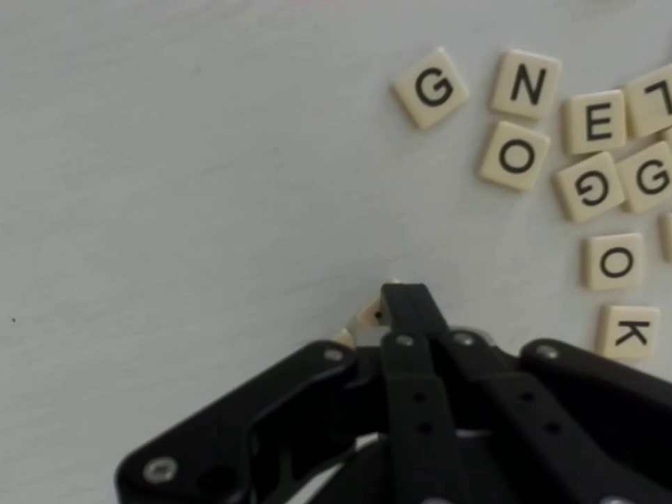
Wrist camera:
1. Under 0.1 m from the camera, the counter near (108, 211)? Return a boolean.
False
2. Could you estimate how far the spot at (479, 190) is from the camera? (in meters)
Roughly 0.175 m from the viewpoint.
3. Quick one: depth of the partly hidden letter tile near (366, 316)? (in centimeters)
It's roughly 17.9 cm from the lens.
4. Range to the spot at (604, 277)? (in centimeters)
The depth is 18.1 cm.
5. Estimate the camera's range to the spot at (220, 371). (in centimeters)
Roughly 17.8 cm from the viewpoint.
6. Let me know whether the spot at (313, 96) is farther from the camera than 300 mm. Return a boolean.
False
